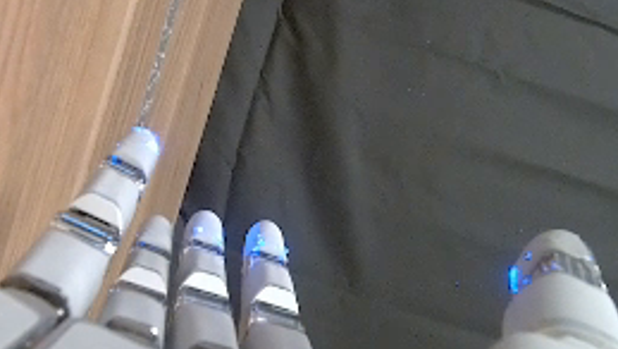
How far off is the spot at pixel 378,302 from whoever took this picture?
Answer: It's roughly 0.648 meters from the lens.
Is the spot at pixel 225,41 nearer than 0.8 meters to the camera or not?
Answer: yep
